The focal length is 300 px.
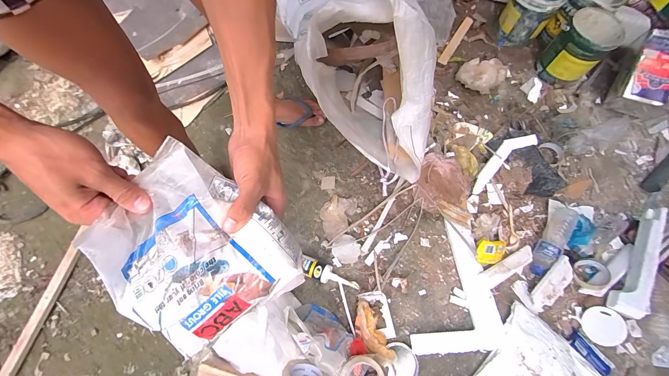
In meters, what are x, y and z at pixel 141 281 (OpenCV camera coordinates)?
(-0.202, 0.098, 0.312)

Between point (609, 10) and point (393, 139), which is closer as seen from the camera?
point (393, 139)

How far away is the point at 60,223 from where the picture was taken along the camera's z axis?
101.2cm

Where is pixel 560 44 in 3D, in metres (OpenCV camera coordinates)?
(0.840, -0.532, 1.107)

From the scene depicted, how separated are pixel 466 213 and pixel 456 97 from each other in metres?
0.474

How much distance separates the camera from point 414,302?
2.568 feet

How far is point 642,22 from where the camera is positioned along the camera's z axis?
1.147 meters

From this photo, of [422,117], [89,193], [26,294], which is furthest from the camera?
[26,294]

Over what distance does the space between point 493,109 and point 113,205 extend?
47.65 inches

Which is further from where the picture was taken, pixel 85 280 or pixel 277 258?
pixel 85 280

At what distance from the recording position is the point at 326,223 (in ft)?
2.830

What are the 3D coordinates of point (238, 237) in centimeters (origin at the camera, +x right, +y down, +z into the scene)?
(-10.4, 5.3, 32.2)

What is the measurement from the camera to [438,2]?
1.231m

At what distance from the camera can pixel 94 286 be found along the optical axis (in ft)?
3.052

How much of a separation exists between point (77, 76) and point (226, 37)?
0.285 m

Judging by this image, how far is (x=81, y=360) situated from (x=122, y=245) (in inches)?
34.37

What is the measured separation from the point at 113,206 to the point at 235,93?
0.176m

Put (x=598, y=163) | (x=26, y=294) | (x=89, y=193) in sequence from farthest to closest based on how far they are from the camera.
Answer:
(x=598, y=163)
(x=26, y=294)
(x=89, y=193)

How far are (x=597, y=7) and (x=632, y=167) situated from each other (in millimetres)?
648

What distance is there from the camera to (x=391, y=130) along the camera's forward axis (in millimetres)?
803

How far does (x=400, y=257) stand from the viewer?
2.694ft

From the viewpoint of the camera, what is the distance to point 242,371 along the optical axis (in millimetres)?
715

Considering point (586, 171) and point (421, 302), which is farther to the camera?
point (586, 171)
